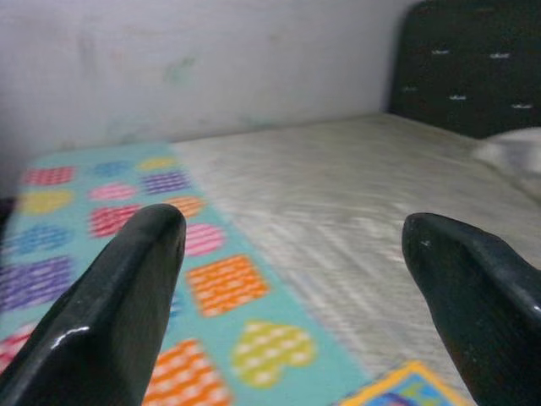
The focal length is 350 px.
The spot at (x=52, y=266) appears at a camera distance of 0.690 metres.
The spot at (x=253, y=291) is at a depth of 0.642 metres.
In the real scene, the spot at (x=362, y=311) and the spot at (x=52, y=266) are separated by 0.610 metres, point to point.
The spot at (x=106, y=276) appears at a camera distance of 0.065 metres.
